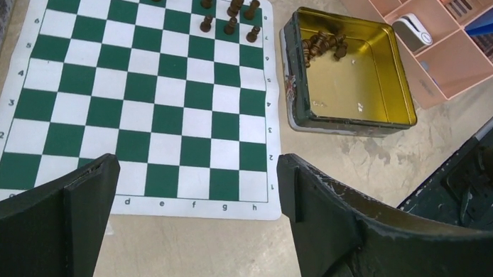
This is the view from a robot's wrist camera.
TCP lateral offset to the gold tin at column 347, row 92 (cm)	right by 20.7
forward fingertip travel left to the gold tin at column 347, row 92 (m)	0.252
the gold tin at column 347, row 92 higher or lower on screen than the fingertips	higher
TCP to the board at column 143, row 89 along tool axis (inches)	7.6
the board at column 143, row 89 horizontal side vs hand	left
